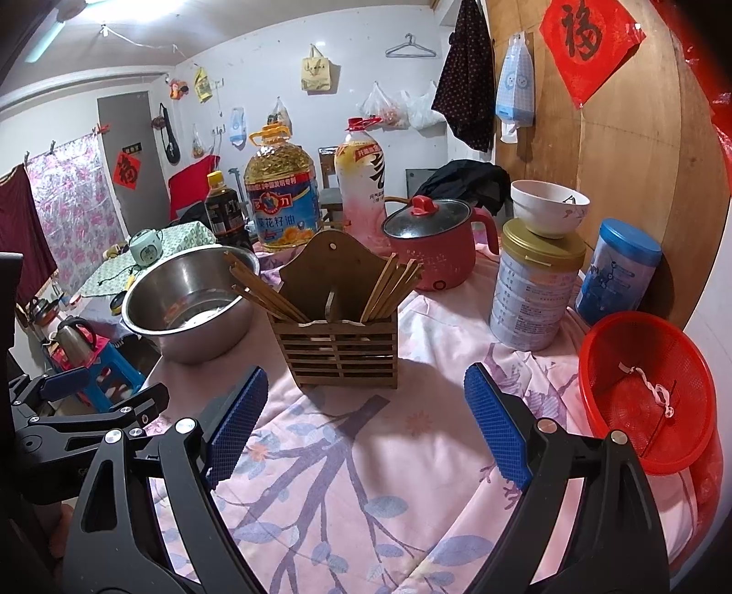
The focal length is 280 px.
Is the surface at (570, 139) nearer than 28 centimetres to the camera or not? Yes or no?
No.
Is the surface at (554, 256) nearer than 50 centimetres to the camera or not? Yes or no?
Yes.
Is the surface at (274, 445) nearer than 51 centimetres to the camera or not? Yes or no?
Yes.
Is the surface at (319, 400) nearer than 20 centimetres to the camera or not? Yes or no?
No.
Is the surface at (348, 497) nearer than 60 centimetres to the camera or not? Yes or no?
Yes.
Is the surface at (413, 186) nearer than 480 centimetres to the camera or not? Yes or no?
Yes.
